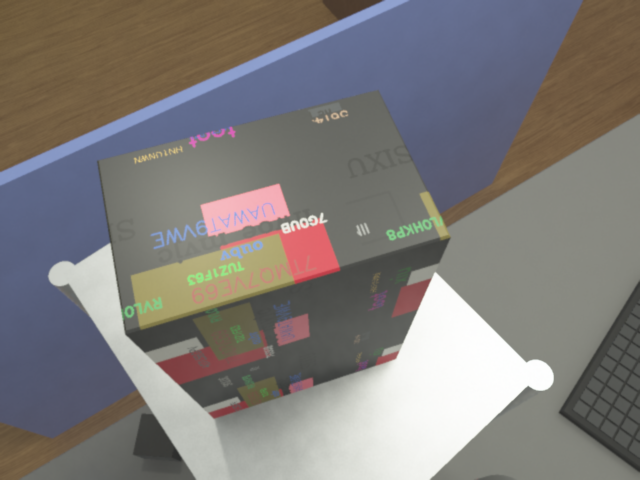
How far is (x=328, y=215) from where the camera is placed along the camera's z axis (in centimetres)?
17.9

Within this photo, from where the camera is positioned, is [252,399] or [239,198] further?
[252,399]

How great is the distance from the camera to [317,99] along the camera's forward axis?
91.0cm

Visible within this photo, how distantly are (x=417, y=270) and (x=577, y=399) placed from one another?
626 millimetres

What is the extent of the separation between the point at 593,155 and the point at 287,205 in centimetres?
86.8

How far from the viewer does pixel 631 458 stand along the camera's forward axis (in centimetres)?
67.2

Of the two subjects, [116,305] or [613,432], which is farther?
[613,432]

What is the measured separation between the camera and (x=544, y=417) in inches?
27.91

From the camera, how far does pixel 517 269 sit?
80.7 cm

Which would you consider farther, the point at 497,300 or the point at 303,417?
the point at 497,300

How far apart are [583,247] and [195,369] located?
2.494 ft

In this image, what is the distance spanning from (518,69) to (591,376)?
771mm

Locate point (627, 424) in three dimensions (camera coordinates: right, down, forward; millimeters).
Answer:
(390, 234, 688)

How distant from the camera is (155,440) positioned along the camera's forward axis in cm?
65.3

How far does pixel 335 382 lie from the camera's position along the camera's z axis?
0.989 feet

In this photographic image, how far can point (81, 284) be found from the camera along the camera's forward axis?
1.081 ft

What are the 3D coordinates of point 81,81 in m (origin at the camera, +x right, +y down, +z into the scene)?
(-0.871, -0.579, 1.983)

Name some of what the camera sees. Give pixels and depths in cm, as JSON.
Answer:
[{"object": "box", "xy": [272, 250], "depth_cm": 17.3}]
